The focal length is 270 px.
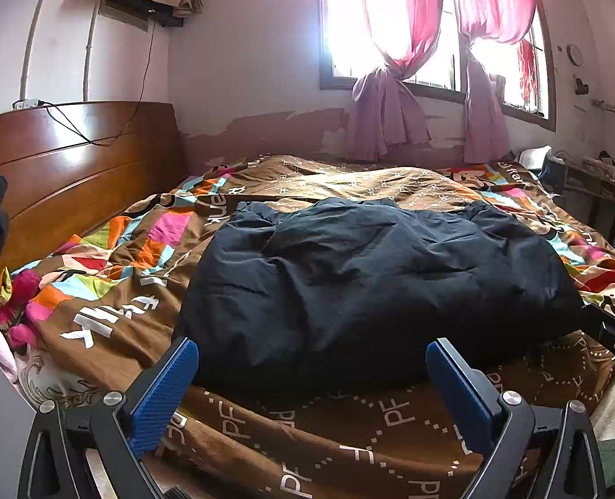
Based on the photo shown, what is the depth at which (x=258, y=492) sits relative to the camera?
143 millimetres

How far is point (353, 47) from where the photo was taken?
1326 millimetres

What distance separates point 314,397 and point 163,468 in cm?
16.2

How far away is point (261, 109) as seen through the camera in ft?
4.81

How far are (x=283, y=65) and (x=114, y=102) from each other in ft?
3.18

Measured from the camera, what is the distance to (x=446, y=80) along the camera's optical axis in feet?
4.51

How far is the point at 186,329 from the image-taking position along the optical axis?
0.25m

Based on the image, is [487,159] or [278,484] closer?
[278,484]

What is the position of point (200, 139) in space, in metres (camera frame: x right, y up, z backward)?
(-0.667, 0.695, -1.530)

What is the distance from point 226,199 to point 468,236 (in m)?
0.67

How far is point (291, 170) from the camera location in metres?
1.20

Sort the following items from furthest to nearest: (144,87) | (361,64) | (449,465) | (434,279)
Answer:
(361,64) > (144,87) > (434,279) > (449,465)

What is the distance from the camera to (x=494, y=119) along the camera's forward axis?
4.206ft

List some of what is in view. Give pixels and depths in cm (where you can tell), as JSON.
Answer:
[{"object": "pink-curtained window", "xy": [428, 29]}, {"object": "brown patterned quilt", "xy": [317, 446], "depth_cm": 17.0}, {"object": "large black padded jacket", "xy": [361, 282], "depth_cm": 27.3}, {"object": "wooden headboard", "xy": [72, 162]}]

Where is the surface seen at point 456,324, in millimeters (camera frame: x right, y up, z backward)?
(162, -80, -258)

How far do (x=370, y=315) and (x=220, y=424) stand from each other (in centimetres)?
16.8

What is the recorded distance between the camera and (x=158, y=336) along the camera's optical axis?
11.28 inches

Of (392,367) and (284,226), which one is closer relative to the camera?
(392,367)
